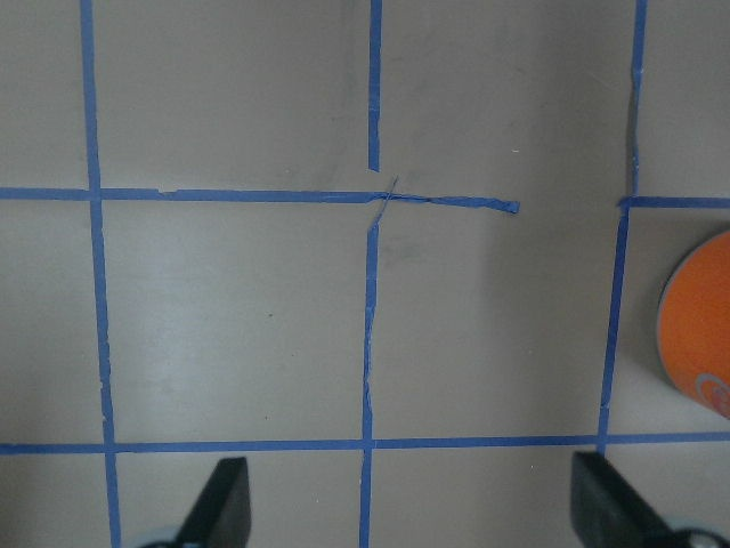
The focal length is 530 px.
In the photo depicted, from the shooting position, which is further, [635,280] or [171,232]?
[635,280]

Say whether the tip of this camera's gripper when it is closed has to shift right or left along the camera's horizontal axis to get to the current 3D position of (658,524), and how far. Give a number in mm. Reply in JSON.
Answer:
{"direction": "right", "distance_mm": 50}

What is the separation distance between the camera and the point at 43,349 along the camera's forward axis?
19.20 inches

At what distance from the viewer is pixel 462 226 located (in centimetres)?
49.6

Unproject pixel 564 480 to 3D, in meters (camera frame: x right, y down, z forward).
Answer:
(0.203, 0.213, 0.547)

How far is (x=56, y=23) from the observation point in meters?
0.440

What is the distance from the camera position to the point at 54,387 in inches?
19.49

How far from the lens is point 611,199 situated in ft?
1.646

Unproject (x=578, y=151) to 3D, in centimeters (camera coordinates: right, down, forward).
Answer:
(19.6, -11.4, 49.2)

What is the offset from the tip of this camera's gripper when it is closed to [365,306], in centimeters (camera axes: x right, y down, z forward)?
(-1.4, -2.7, 34.3)

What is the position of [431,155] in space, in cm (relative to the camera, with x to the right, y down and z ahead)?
(5.9, -10.8, 48.3)

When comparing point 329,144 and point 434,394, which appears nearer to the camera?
point 329,144

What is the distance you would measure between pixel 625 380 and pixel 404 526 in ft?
0.883

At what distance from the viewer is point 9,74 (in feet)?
1.456

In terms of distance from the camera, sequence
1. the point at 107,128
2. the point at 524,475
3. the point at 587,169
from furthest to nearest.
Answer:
the point at 524,475
the point at 587,169
the point at 107,128

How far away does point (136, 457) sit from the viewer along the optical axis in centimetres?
51.2

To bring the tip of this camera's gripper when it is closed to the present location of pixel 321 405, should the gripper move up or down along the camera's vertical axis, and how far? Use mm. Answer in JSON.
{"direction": "down", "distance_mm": 71}

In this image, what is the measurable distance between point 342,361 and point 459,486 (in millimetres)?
179

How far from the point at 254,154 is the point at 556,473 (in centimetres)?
43.4

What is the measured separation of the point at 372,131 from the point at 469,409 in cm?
28.4

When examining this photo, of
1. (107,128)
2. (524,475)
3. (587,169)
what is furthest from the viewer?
(524,475)

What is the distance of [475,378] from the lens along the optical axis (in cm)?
52.2

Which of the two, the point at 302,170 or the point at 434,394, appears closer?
the point at 302,170

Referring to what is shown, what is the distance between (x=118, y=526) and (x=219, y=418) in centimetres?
15.3

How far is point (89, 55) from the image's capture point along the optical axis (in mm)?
447

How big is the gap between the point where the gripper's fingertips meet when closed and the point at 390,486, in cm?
40.7

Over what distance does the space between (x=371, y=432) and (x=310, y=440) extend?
6.0 centimetres
